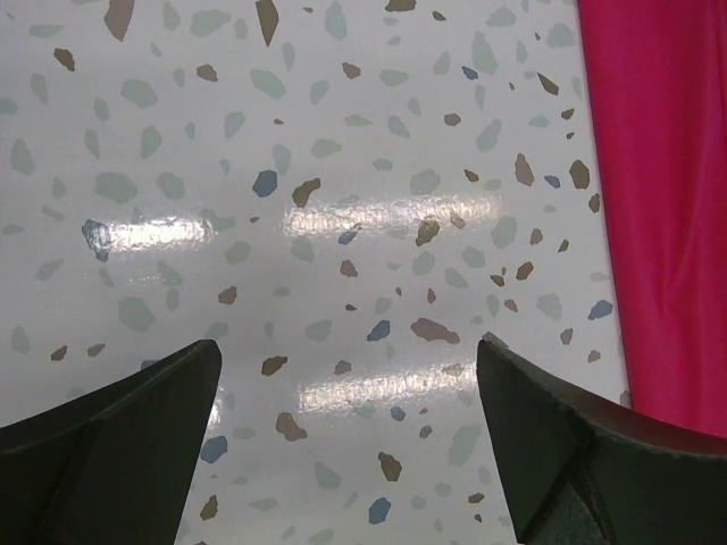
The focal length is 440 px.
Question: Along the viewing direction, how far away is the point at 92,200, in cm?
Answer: 22.2

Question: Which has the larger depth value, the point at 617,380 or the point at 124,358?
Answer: point at 617,380

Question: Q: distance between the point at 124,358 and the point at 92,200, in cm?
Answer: 8.2

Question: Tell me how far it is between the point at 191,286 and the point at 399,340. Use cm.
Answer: 11.8

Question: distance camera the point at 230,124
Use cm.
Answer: 23.7

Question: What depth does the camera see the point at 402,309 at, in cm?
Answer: 25.7

